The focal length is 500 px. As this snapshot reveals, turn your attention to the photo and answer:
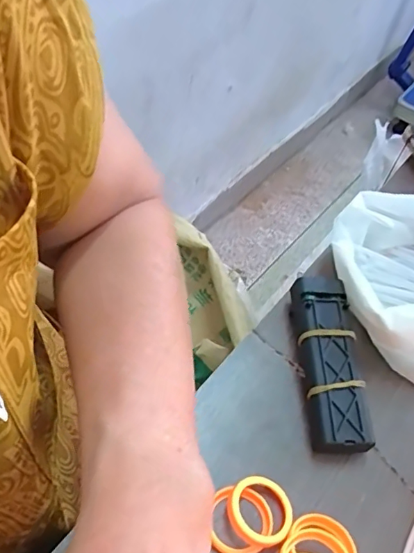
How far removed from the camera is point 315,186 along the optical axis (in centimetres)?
164.7

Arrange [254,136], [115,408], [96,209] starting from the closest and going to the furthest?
[115,408]
[96,209]
[254,136]

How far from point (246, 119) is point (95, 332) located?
1.161m

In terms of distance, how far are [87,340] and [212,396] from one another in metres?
0.093

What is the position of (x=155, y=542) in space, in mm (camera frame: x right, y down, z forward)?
(-18, 90, 159)

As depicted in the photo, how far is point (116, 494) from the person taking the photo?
6.66 inches

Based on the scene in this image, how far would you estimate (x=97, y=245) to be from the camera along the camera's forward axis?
263 millimetres

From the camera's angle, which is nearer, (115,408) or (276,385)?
(115,408)

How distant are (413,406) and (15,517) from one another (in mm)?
236

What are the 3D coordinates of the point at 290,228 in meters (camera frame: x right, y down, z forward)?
(0.243, -0.132, 1.532)

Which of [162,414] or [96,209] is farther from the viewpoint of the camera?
[96,209]

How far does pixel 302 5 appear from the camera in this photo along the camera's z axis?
94.0cm

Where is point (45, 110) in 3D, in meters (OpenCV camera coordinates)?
(-0.066, -0.066, 0.215)

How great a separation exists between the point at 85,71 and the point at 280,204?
1370 millimetres

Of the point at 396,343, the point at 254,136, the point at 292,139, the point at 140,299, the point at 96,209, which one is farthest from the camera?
the point at 292,139

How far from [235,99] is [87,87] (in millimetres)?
1017

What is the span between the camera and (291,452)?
0.899 feet

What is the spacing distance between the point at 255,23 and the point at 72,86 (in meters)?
0.804

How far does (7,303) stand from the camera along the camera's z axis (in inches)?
7.07

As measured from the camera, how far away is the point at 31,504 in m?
0.220

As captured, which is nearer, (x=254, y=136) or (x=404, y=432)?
(x=404, y=432)

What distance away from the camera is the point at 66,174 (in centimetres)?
23.5

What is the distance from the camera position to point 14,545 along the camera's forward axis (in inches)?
8.96
